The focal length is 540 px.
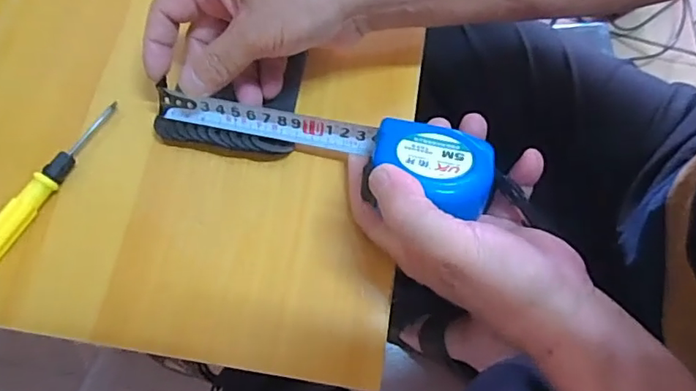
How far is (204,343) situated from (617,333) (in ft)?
0.709

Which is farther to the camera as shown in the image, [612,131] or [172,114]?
[612,131]

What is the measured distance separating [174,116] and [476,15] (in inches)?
7.84

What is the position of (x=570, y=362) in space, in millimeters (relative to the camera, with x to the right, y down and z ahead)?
(102, 77, 251)

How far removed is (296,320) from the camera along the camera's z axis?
316 mm

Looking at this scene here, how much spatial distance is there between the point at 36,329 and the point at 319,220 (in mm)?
175

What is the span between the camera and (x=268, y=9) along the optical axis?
0.975 ft

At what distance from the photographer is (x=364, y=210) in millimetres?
318

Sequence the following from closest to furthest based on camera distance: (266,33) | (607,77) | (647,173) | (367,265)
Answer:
1. (266,33)
2. (367,265)
3. (647,173)
4. (607,77)

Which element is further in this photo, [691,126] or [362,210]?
[691,126]

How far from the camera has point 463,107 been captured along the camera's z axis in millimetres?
511

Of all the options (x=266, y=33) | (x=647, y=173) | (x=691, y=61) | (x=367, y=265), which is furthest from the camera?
(x=691, y=61)

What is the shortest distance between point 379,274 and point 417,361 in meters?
0.498

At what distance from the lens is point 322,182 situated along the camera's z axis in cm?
34.5

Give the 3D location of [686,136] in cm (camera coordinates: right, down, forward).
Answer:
(28.1, -4.9, 45.6)

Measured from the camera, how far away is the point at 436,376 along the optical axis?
2.517 ft

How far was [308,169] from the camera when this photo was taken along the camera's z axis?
0.347 meters

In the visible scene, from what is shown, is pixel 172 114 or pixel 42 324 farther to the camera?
pixel 172 114

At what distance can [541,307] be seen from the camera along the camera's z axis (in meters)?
0.249

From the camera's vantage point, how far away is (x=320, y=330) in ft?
1.033

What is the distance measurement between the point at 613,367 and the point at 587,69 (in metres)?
0.330

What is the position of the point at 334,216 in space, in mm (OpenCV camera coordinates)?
(-9, 13, 338)

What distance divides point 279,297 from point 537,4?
231 millimetres
